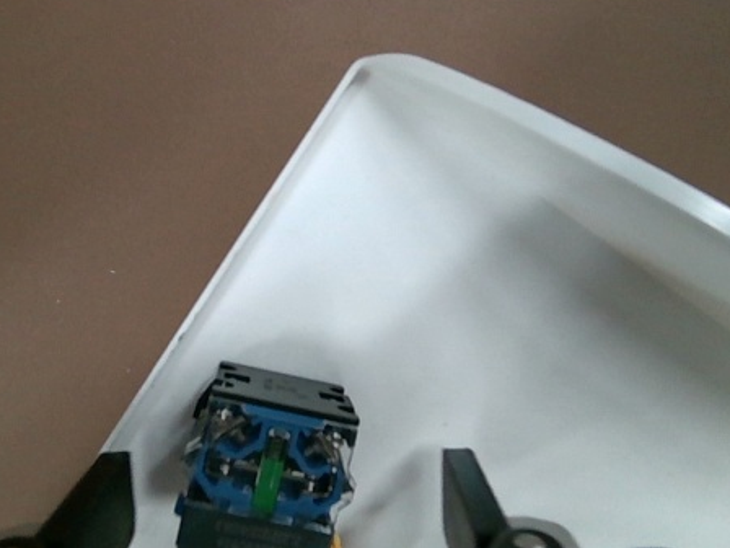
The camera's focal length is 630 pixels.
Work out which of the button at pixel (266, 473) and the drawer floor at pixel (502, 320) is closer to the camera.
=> The button.
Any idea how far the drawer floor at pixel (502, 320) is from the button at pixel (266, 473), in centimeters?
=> 7.1cm.
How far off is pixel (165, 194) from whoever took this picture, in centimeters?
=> 35.3cm.
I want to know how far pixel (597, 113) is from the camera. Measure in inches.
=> 15.1in.
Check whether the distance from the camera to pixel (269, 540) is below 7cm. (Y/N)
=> N.
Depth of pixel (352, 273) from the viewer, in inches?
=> 6.0in.
